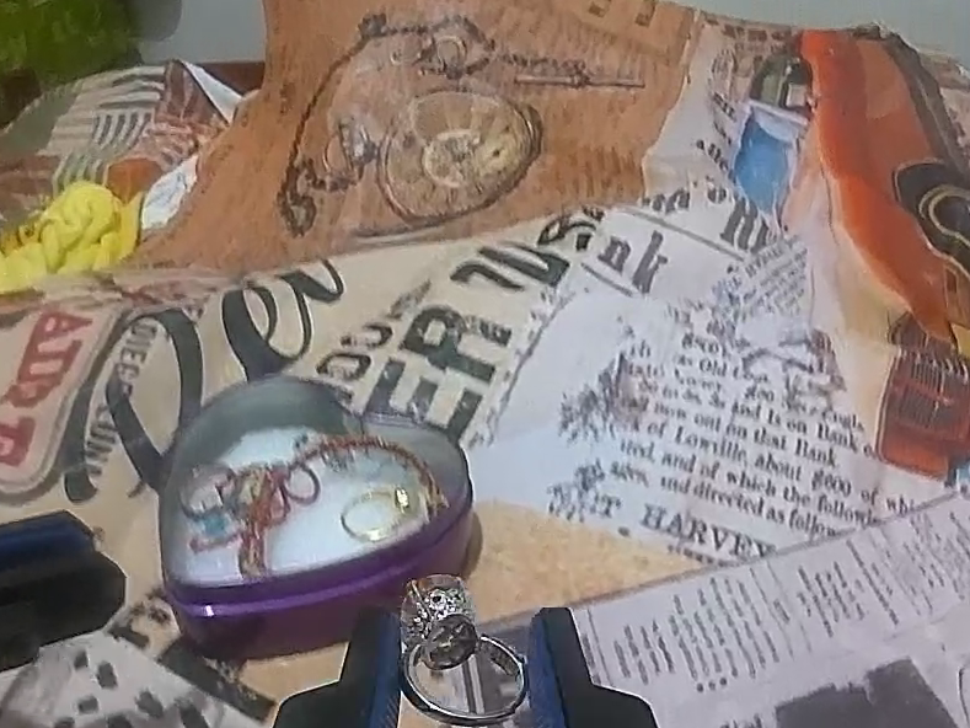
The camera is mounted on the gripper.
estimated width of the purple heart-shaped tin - 9.7 centimeters.
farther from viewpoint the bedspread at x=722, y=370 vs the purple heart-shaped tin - The bedspread.
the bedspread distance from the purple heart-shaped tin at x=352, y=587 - 17.9 centimeters.
